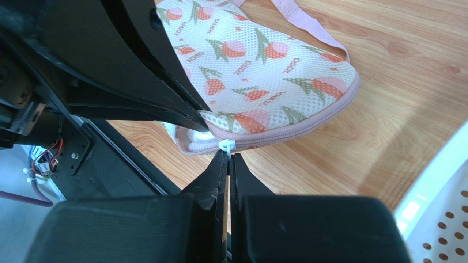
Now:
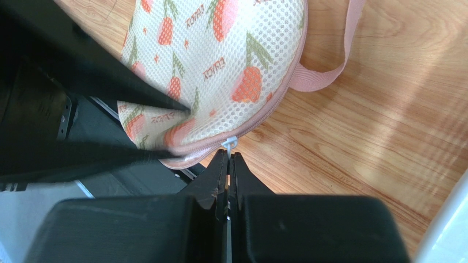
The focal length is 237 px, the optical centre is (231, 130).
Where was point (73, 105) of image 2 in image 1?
[90, 145]
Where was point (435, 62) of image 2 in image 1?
[375, 161]
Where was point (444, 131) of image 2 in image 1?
hidden
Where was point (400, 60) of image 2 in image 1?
[356, 155]
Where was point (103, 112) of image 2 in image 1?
[118, 156]
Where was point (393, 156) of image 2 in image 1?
hidden
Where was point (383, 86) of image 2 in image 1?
[345, 170]
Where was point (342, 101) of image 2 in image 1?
[318, 177]
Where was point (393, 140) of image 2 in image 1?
hidden
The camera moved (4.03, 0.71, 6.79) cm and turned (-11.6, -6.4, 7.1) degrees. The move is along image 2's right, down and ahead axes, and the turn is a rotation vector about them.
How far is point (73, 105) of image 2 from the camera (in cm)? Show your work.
In image 1: (90, 145)
Lens distortion: small
Corrected for the turn = (90, 145) rotated by (11.6, 6.4, -7.1) degrees = (123, 112)
Disparity in x = 123 - 73 = 50 px
Pixels from centre = 123 - 231 = -108 px
Depth = (focal length * move right - pixels from centre * move ahead) / disparity = (237 * 4.03 - (-108) * 6.79) / 50 = (955.11 - (-733.32)) / 50 = 1688.43 / 50 = 33.8 cm
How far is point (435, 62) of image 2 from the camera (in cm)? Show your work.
In image 1: (375, 161)
Lens distortion: small
Corrected for the turn = (375, 161) rotated by (11.6, 6.4, -7.1) degrees = (414, 92)
Disparity in y = 92 - 62 = 30 px
Pixels from centre = 92 - 130 = -38 px
Depth = (focal length * move down - pixels from centre * move ahead) / disparity = (237 * 0.71 - (-38) * 6.79) / 30 = (168.27 - (-258.02)) / 30 = 426.29 / 30 = 14.2 cm
